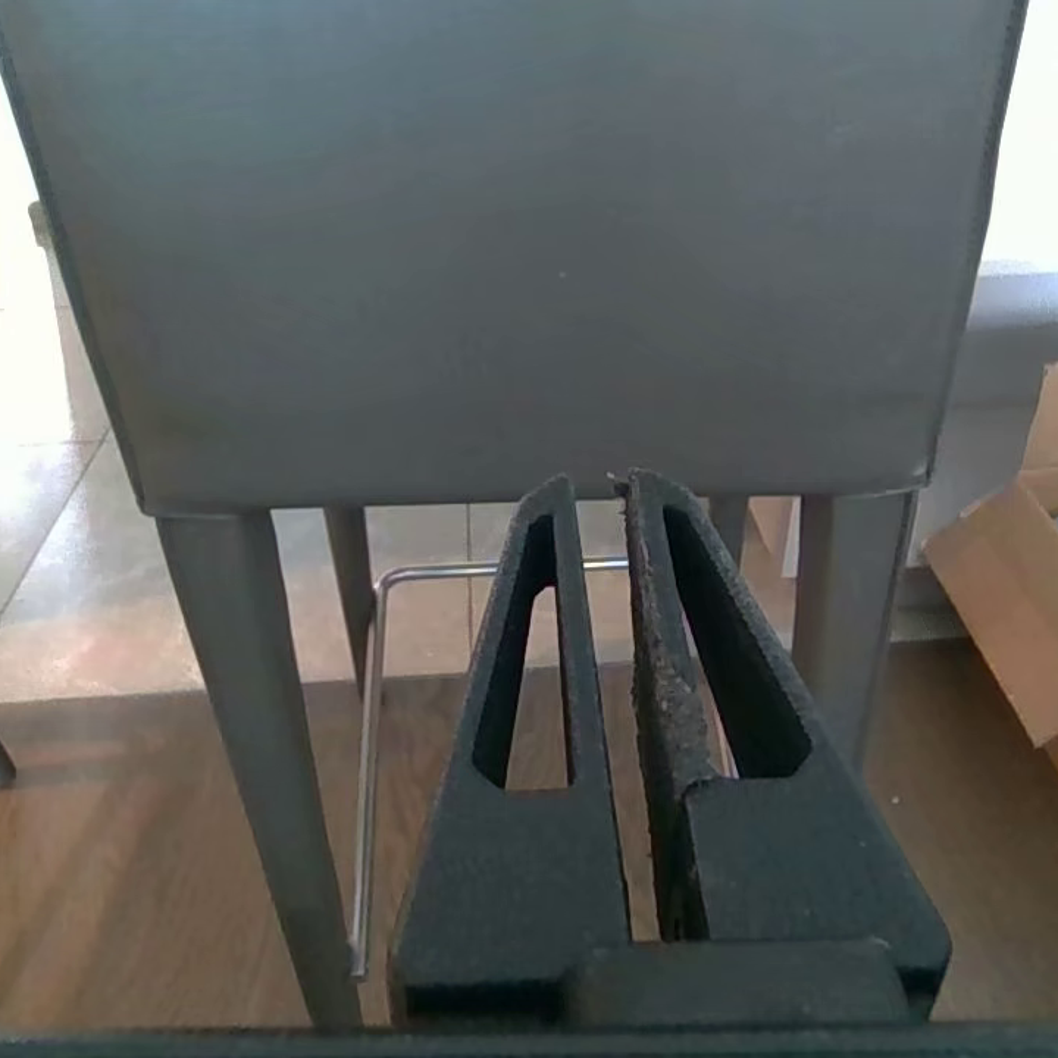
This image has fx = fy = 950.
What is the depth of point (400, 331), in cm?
38.3
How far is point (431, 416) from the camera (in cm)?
40.7
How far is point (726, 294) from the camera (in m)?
0.377
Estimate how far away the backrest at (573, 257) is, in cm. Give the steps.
Actual span ≈ 36.0 cm
Endpoints: (60, 257), (977, 257)
Apparent span = 977 - 60 = 917 px
Depth = focal length × actual span / apparent span = 950 × 36.0 / 917 = 37.3 cm
